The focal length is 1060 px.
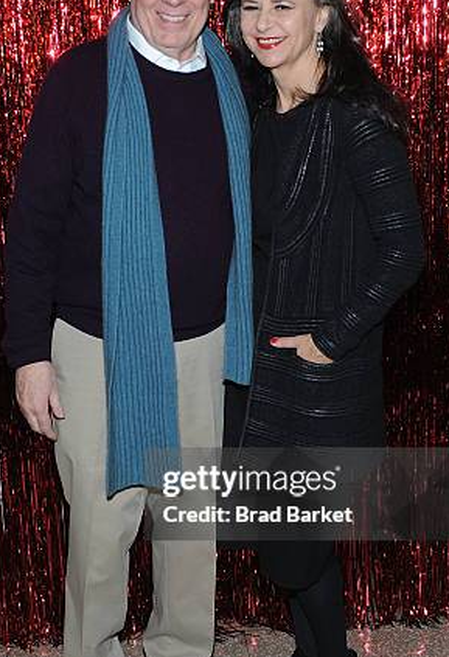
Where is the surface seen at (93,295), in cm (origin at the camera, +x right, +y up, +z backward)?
(-22, 6, -181)

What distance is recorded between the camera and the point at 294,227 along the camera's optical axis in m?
1.71

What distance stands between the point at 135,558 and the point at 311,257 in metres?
0.94

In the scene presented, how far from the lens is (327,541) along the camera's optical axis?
1.89 metres

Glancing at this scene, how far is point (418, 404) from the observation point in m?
2.27

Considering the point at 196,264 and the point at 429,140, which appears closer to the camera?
the point at 196,264

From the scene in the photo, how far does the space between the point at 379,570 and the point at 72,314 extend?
3.26ft

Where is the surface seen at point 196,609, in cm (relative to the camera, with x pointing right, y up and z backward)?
(-5, -55, -205)

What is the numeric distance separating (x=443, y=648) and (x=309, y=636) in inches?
17.3

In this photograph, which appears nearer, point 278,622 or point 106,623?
point 106,623

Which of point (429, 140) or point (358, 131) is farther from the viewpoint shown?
point (429, 140)

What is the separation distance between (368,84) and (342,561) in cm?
113

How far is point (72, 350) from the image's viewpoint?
1.83 metres

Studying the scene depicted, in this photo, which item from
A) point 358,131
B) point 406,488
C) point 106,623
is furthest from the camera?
point 406,488

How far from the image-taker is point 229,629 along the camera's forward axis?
2.38m

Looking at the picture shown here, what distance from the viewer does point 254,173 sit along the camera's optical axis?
5.98 feet

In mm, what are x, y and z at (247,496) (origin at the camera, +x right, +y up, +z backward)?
(43, -310, -1957)

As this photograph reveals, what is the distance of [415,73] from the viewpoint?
2.11 meters

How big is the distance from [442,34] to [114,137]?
0.77 meters

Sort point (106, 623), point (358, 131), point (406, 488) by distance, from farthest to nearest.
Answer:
point (406, 488)
point (106, 623)
point (358, 131)

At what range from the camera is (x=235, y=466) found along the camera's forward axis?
1961 mm

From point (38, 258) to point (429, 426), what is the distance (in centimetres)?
97

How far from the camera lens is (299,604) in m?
1.96
